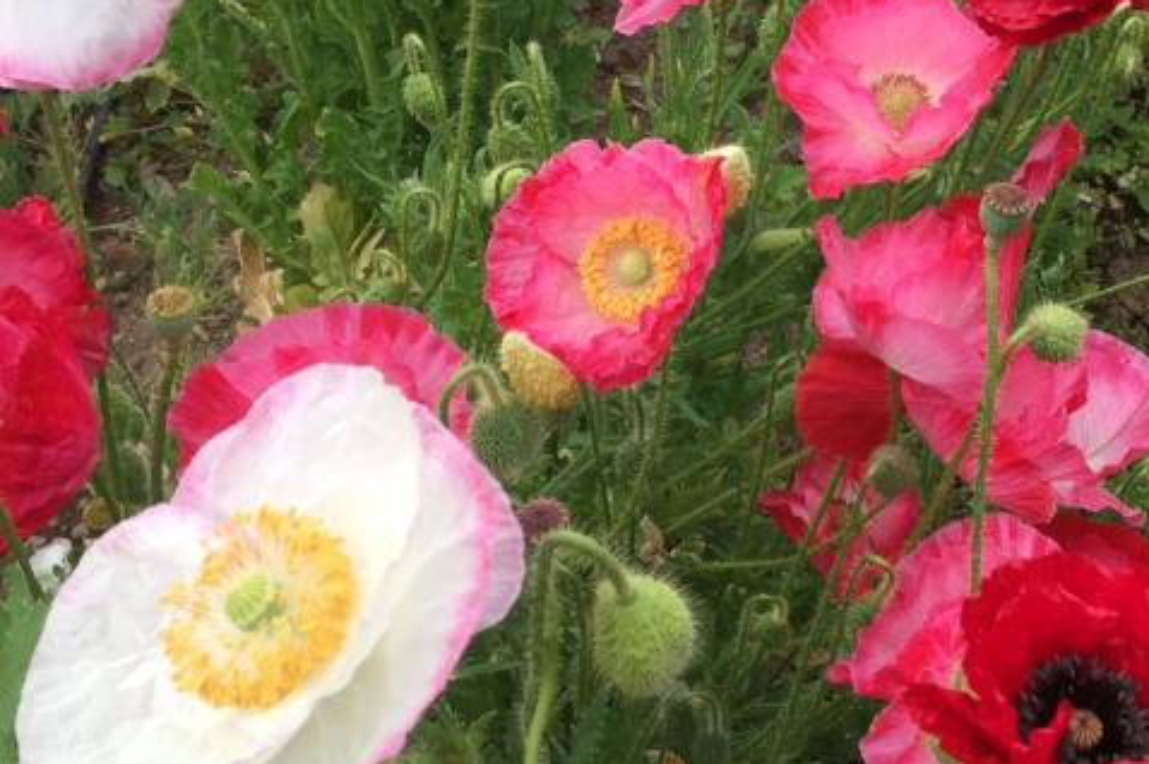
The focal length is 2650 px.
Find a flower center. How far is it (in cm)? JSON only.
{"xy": [260, 611], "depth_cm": 40.2}
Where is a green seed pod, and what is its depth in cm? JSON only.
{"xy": [643, 635], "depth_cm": 45.0}
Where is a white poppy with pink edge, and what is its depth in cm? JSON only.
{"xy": [263, 635], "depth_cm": 40.4}
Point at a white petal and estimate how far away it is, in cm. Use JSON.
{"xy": [361, 714], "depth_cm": 38.8}
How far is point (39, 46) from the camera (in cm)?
47.4
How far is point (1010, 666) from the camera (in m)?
0.412
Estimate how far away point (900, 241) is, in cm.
51.1
